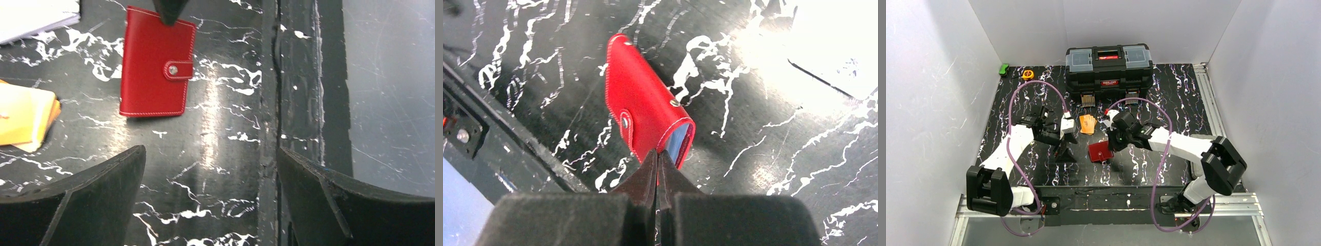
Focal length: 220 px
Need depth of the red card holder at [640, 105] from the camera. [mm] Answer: 153 millimeters
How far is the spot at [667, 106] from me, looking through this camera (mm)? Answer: 132 millimeters
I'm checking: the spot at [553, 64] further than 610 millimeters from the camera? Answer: no
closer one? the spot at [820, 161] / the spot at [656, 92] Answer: the spot at [656, 92]
